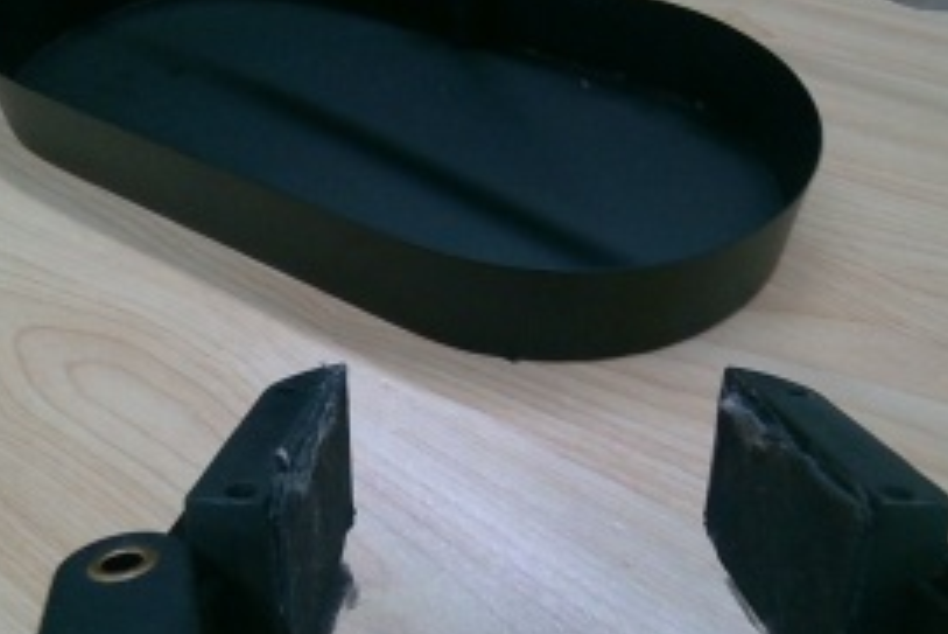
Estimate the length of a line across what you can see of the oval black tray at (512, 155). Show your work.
Actual size ~ 22.7 cm
Edge pixels: (71, 168), (813, 168)
Size in pixels = 813 - 71 = 742 px
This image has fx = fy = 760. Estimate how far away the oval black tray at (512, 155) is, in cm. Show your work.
Distance = focal length * actual size / size in pixels = 760 * 22.7 / 742 = 23.3 cm
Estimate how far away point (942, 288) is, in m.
0.215
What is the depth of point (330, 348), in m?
0.197
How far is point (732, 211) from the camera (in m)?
0.234
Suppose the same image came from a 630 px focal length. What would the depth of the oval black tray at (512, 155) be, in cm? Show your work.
Distance = focal length * actual size / size in pixels = 630 * 22.7 / 742 = 19.3 cm
